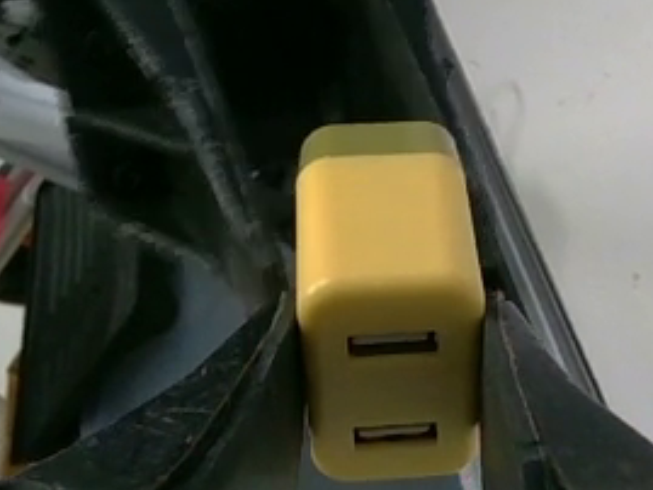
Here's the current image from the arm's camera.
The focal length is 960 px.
Going by depth from the camera, is the spot at [154, 365] the nearer one relative to the spot at [243, 200]?
[a] Yes [b] No
b
Going by depth from the camera, is the spot at [69, 6] the nearer one relative to the spot at [115, 365]?
[a] No [b] Yes
b
Going by depth from the camera, is the spot at [382, 238] the nearer one relative to the spot at [518, 435]?
[a] No [b] Yes
a
Depth reading at the spot at [445, 253]?
[a] 137 mm [b] 94 mm
a
Say how far the spot at [154, 365] is from the spot at [69, 6].
[a] 396 mm [b] 742 mm
b
